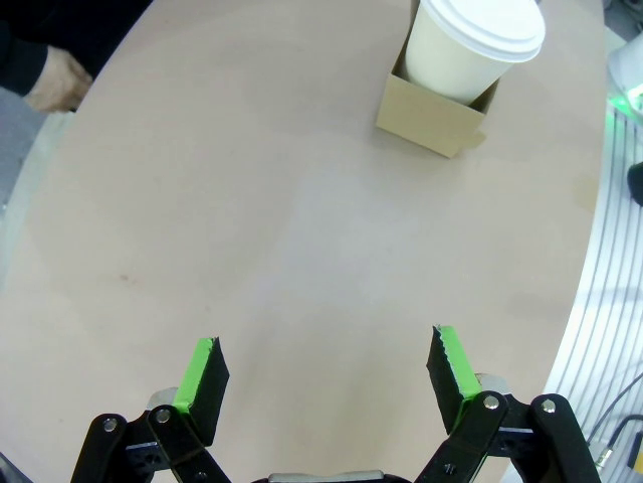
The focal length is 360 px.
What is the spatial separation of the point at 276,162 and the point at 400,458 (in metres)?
0.306

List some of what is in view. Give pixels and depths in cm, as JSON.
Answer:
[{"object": "carrier", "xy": [432, 116], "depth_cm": 28.1}]

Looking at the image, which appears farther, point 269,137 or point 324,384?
point 269,137

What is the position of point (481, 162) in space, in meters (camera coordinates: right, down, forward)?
(0.163, -0.086, 0.340)

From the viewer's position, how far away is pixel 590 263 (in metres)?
0.460

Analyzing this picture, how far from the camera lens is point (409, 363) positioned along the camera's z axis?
12.30 inches

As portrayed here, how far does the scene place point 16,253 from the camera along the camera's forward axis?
0.330m

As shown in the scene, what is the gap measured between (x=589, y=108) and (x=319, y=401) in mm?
470

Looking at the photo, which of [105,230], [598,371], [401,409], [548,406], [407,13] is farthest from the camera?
[598,371]

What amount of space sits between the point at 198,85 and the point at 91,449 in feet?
1.227

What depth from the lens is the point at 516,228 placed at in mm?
330

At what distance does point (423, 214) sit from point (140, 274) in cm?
27.9

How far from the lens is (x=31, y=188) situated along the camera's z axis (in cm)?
132.8

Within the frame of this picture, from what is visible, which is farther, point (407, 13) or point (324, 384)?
point (407, 13)

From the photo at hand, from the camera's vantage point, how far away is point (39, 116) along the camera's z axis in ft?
4.549

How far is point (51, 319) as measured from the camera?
320 millimetres

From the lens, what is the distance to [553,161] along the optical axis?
341 millimetres

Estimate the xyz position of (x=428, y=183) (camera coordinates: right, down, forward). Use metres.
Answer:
(0.103, -0.061, 0.337)
